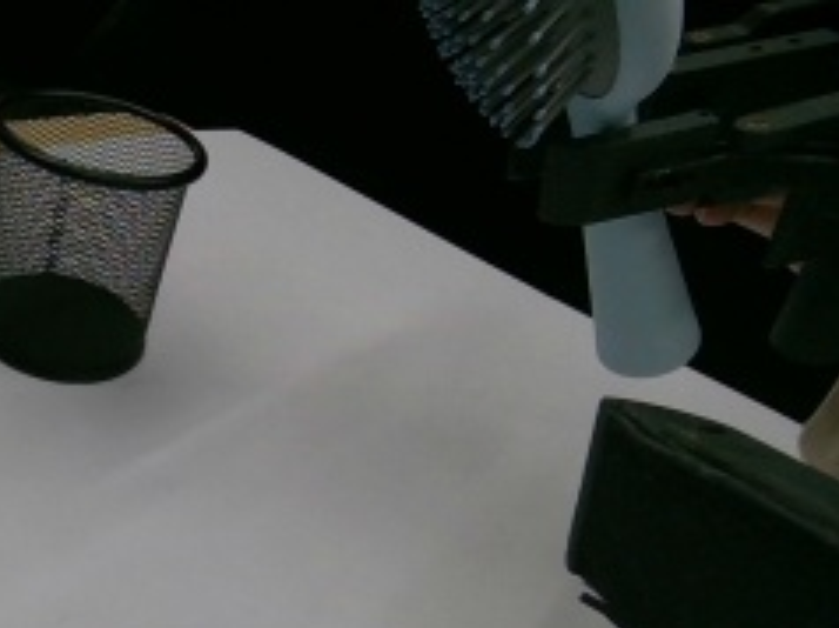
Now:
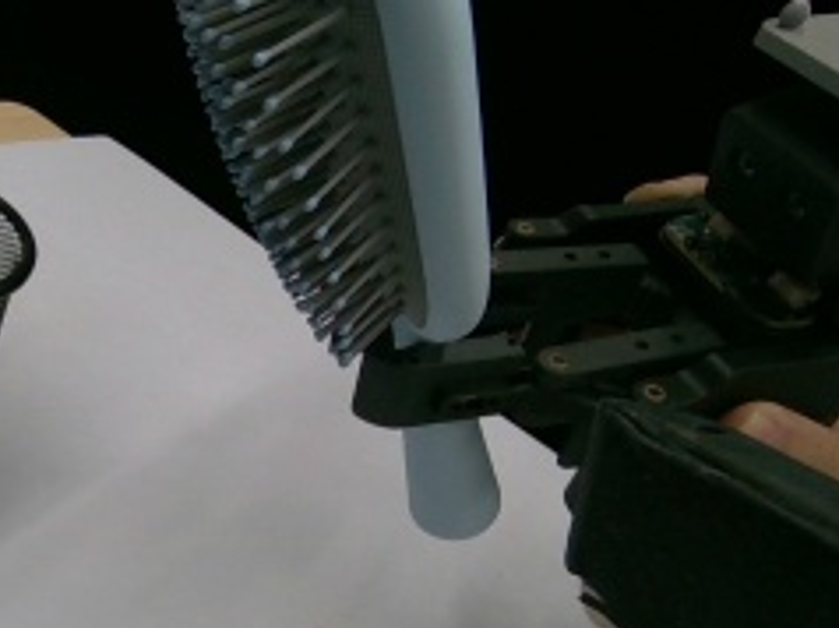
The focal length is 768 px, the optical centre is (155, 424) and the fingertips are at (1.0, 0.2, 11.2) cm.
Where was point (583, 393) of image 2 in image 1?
[790, 151]
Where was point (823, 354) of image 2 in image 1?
out of view
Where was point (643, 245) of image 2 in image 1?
[837, 27]
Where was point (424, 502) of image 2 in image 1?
[612, 329]
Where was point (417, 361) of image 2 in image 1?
[604, 142]
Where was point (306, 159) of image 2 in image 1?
out of view
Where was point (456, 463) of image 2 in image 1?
[649, 282]
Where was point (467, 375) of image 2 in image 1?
[659, 151]
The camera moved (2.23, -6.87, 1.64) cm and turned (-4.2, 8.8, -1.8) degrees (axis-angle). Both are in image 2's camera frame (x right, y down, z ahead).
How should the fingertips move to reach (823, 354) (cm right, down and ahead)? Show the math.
Same point in image 1: out of view, so can't triangulate
Depth ≈ 20.0 cm
Right of the camera ≈ 17.6 cm
Down from the camera ≈ -1.8 cm
From the fingertips = (right, down, depth) − fingertips = (17.6, -1.8, 20.0) − (1.0, 0.2, 11.2) = (16.6, -2.0, 8.8) cm
If I closed now, would that point be between the fingertips? no
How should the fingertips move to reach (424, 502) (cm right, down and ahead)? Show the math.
Same point in image 1: (612, 329)
Lens distortion: small
With the camera's turn undone = (612, 329) rotated by (4.2, -8.8, 1.8) degrees = (472, 292)
Parallax in y = 292 − 502 = -210 px
Pixels from centre = 292 − 424 = -132 px
Depth = (focal length × move down − pixels from centre × move ahead) ÷ parallax = (768 × (-6.87) − (-132) × 1.64) ÷ (-210) = (-5276.16 − (-216.48)) ÷ (-210) = -5059.68 ÷ (-210) = 24.1 cm
Right of the camera = (x − centre x) × depth ÷ focal length = (424 − 155) × 24.1 ÷ 768 = 8.4 cm
Down from the camera = (y − centre y) × depth ÷ focal length = (502 − 424) × 24.1 ÷ 768 = 2.4 cm
From the fingertips = (right, down, depth) − fingertips = (8.4, 2.4, 24.1) − (1.0, 0.2, 11.2) = (7.4, 2.2, 12.9) cm
If I closed now, would that point be between the fingertips? no
